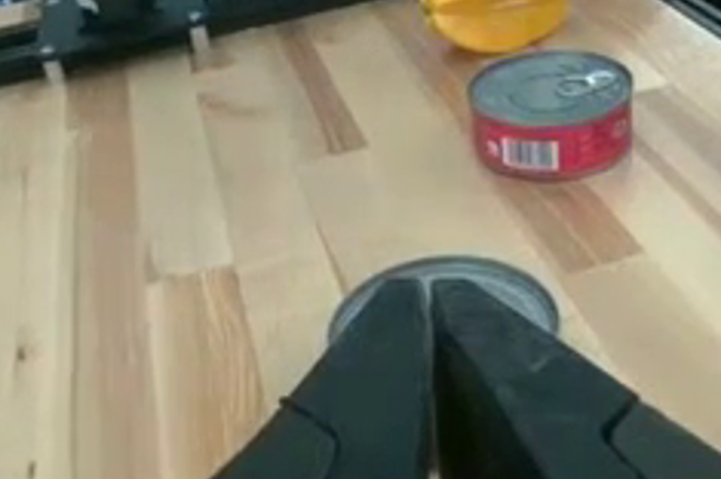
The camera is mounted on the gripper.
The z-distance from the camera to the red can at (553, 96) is 50.7 centimetres.
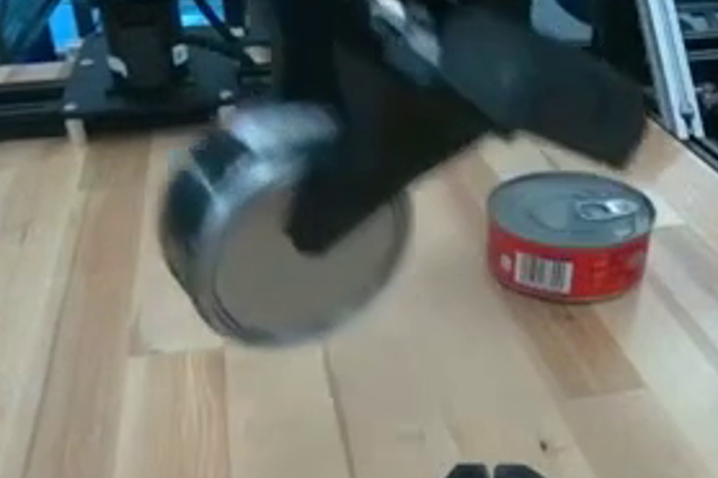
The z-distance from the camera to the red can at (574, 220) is 41.4 centimetres.
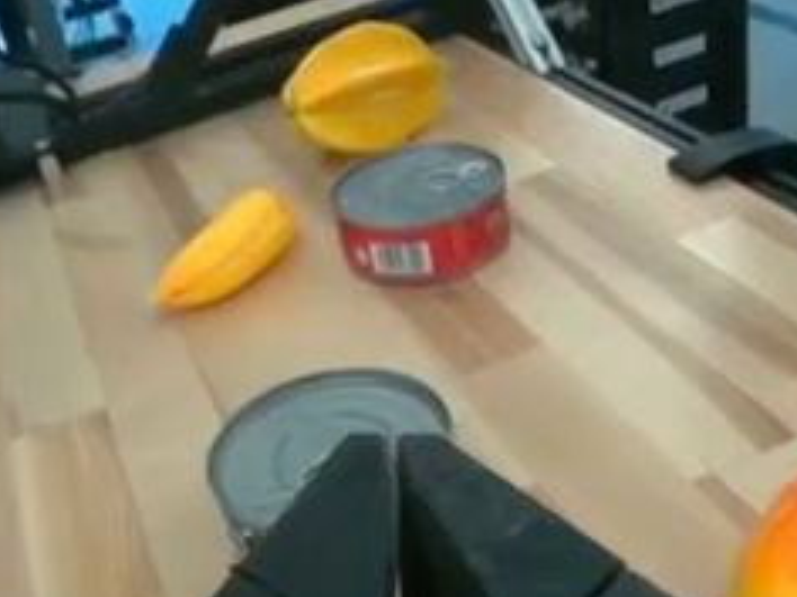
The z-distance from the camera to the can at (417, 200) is 51.2 centimetres.
